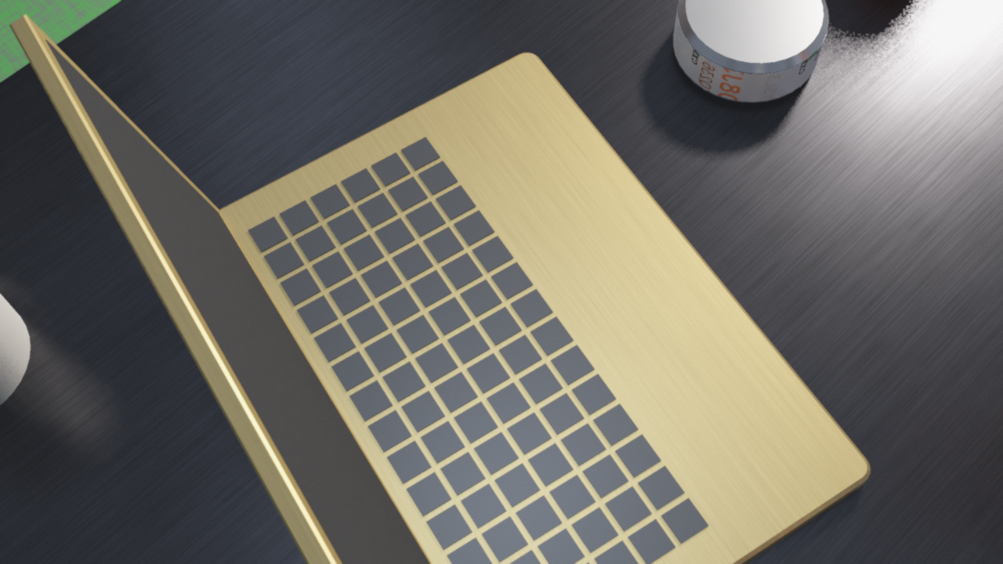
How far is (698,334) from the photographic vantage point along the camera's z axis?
0.605 m

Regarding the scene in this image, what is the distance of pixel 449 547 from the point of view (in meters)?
0.557

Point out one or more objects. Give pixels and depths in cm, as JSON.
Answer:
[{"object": "laptop", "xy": [472, 339], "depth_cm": 60.6}]

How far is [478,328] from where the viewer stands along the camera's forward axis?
61.0cm

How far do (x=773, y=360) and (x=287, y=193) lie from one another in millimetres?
273

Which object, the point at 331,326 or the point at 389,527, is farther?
the point at 331,326

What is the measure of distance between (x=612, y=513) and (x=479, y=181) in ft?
0.650

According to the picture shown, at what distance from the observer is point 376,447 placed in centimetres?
58.2

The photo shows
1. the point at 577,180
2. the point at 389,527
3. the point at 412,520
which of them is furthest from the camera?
the point at 577,180

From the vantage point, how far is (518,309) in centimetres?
61.3

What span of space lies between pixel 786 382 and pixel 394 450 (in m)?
0.196

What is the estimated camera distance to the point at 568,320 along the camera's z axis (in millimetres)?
611

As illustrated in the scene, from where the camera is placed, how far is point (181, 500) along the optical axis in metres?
0.585

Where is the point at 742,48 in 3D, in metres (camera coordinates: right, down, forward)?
(0.133, -0.129, 0.660)

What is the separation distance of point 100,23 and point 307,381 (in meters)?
0.311

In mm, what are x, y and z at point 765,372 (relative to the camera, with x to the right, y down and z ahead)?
(132, 45, 594)

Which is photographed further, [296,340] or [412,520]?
[296,340]

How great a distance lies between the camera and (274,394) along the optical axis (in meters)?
0.453
